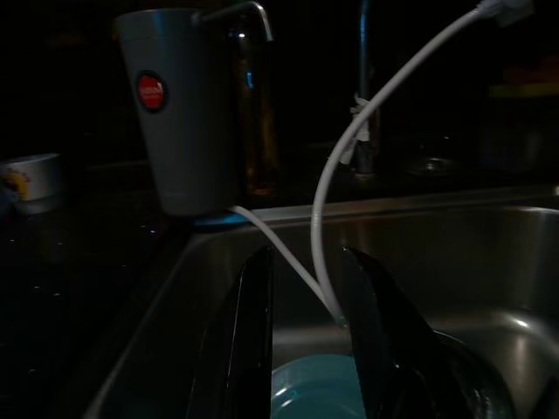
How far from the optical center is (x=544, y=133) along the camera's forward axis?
503 millimetres

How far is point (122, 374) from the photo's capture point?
0.267 metres

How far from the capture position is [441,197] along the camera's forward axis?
49.8cm

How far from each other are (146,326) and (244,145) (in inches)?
11.00

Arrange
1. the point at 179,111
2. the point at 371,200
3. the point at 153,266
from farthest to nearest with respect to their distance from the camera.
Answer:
1. the point at 371,200
2. the point at 179,111
3. the point at 153,266

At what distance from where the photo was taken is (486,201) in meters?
0.486

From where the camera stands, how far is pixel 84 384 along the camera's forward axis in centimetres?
23.4

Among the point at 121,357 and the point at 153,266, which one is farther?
the point at 153,266

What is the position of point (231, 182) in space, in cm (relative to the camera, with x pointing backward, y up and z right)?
(-49.3, 2.6, -6.8)

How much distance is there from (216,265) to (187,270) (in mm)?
52

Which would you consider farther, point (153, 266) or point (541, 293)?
point (541, 293)

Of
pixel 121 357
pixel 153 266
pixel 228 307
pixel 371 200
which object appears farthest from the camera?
pixel 371 200

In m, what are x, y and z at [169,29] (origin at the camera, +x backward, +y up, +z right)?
(-0.393, 0.192, -0.124)

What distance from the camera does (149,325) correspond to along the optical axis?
32.7 cm

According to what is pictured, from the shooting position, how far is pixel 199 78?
42.4cm

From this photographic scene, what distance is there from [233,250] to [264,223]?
0.058m

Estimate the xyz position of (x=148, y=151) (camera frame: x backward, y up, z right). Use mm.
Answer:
(-475, 67, -179)

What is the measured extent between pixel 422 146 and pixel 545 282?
25.6cm

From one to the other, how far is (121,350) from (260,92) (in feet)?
1.179

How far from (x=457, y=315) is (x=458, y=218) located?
14.6 centimetres

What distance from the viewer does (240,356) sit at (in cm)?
6.4

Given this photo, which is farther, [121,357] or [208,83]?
[208,83]

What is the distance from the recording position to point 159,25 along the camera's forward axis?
390mm
